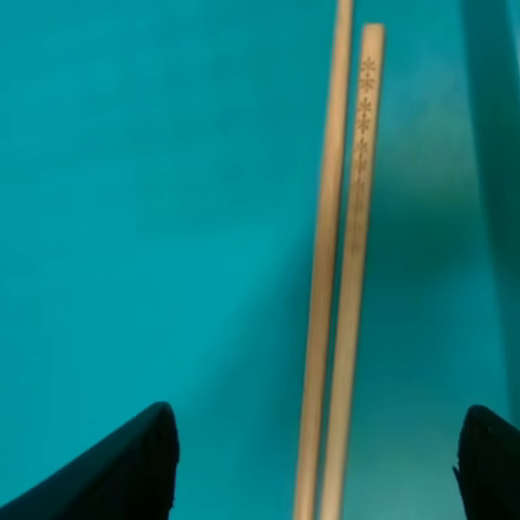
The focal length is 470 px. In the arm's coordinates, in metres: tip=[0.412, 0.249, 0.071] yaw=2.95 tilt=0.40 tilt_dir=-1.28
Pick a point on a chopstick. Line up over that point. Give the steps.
Chopstick: pixel (373, 31)
Spot straight below the gripper: (355, 344)
Gap right in the image ~ 0.005 m
Gap up in the image ~ 0.104 m
Image right, in the arm's axes = (cos(yaw), sin(yaw)) = (cos(2.95), sin(2.95)) = (-0.982, 0.190)
Image up, in the arm's axes = (-sin(yaw), cos(yaw)) = (-0.190, -0.982)
Move = gap right * image right + gap up * image up = 0.005 * (-0.982, 0.190) + 0.104 * (-0.190, -0.982) = (-0.025, -0.101) m
Goal = tip + move = (0.412, 0.249) + (-0.025, -0.101) = (0.387, 0.148) m
Length of the move = sqrt((-0.025)**2 + (-0.101)**2) = 0.104 m
Lined up before moving (within 0.02 m)? 0.104 >= 0.02, so no
